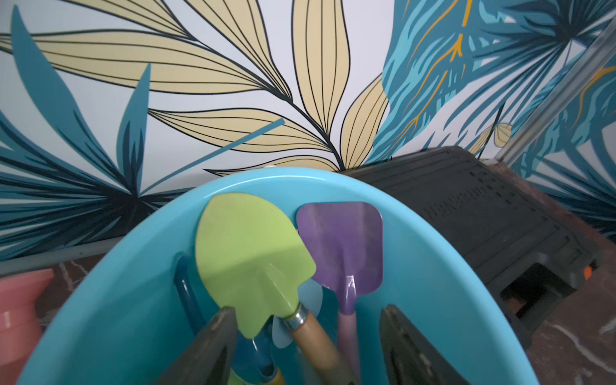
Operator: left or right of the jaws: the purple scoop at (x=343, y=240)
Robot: right
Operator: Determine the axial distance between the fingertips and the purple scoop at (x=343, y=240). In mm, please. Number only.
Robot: 88
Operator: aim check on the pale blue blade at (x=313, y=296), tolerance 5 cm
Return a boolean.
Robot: false
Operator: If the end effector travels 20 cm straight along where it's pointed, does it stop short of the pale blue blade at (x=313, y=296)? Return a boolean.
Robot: false
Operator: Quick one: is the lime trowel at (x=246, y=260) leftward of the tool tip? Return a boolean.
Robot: true
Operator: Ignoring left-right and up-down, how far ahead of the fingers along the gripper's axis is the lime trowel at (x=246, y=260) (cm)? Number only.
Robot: 4.7
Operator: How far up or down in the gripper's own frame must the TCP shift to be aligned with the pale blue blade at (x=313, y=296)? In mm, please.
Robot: 94 down
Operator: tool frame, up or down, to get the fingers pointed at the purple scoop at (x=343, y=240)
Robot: down
